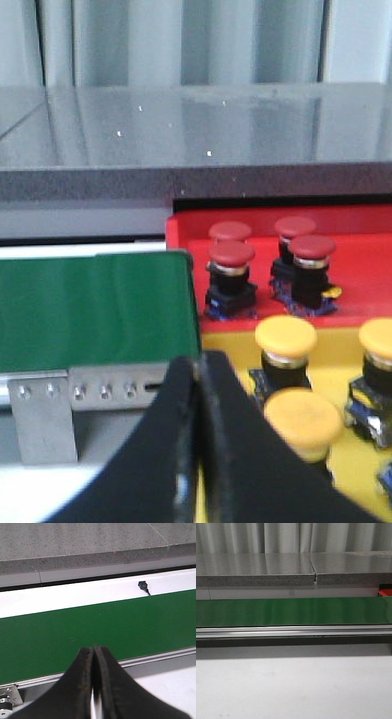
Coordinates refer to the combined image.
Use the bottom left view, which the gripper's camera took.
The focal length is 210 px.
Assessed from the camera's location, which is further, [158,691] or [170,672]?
[170,672]

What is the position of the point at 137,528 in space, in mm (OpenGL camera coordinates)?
(129, 299, -678)

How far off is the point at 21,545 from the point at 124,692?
23.50 inches

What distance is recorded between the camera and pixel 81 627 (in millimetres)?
412

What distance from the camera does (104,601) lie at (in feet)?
1.878

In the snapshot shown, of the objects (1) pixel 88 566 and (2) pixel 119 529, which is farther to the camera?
(2) pixel 119 529

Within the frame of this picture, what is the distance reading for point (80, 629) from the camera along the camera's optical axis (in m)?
0.408

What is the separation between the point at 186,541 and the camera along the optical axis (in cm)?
61.9

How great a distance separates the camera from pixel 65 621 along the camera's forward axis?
42.2 centimetres

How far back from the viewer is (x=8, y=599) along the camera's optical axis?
56.6 cm

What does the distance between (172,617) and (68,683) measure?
0.394 meters

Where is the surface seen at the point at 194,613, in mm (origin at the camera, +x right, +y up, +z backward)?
(199, 15, -443)

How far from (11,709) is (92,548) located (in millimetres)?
436

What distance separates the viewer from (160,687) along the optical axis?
0.408 m

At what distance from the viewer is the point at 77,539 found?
612 millimetres

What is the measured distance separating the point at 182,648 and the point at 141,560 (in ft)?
1.098

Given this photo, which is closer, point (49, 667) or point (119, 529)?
point (49, 667)
